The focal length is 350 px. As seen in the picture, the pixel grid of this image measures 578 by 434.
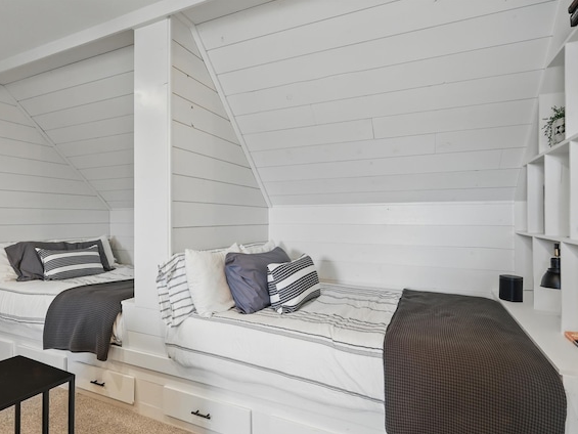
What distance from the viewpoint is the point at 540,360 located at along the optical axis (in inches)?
49.3

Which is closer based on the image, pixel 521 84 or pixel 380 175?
pixel 521 84

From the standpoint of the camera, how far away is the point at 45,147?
9.92 ft

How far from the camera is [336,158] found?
242 centimetres

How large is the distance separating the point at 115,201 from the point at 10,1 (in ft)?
6.21

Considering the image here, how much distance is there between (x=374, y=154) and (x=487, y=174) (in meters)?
0.71

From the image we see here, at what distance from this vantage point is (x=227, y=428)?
164 cm

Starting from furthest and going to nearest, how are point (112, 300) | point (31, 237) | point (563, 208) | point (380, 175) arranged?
point (31, 237) > point (380, 175) > point (112, 300) > point (563, 208)

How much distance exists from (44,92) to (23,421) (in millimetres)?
2267

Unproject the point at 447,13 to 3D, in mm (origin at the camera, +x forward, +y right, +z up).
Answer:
(1654, 735, 944)

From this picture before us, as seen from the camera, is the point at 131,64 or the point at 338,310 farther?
the point at 131,64

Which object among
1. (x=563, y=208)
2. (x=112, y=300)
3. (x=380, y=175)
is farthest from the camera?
(x=380, y=175)

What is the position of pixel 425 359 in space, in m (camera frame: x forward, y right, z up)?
(1.31, 0.50, -0.52)

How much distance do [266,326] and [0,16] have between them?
2.22 meters

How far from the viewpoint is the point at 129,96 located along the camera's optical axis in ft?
8.00

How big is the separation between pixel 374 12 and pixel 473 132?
2.92 ft

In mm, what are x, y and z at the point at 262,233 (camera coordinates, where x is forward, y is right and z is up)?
(2887, -222, -139)

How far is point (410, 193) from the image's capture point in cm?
250

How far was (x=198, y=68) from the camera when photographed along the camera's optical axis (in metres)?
2.07

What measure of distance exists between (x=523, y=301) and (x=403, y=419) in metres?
1.25

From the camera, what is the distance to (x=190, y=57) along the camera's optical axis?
2002 mm

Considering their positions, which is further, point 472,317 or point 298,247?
point 298,247

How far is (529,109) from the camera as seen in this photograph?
1.92m
